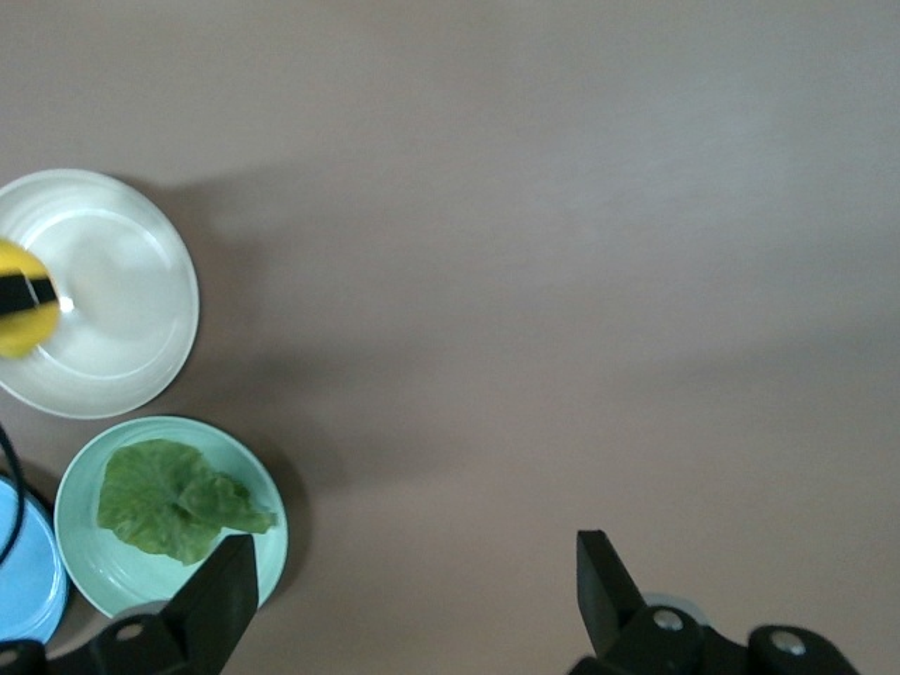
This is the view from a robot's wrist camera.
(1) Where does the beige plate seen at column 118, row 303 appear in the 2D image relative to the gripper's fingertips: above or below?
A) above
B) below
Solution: A) above
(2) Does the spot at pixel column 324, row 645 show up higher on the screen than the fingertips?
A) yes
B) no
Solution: B) no
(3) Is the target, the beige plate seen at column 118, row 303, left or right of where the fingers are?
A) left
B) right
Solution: A) left
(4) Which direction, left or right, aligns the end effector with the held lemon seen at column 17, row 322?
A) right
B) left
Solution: B) left
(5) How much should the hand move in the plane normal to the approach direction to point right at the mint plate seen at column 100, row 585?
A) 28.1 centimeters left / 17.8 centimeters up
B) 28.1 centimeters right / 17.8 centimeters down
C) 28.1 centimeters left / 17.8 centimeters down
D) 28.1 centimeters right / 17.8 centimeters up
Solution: C) 28.1 centimeters left / 17.8 centimeters down
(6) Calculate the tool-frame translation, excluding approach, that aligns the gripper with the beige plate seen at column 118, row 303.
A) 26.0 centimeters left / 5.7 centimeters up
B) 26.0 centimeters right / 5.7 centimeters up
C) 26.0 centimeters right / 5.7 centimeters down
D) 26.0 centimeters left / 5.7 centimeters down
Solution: A) 26.0 centimeters left / 5.7 centimeters up
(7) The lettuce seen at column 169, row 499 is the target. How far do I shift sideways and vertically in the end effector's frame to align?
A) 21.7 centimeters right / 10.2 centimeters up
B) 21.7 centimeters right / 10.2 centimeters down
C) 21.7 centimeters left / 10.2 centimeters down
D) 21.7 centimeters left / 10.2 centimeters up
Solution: C) 21.7 centimeters left / 10.2 centimeters down
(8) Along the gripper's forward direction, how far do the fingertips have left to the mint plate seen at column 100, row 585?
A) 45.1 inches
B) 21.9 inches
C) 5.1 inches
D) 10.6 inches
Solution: D) 10.6 inches
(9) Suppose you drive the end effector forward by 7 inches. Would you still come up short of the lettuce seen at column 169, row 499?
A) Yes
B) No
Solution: A) Yes
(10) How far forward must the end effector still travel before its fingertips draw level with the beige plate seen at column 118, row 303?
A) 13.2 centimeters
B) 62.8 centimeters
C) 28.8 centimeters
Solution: C) 28.8 centimeters
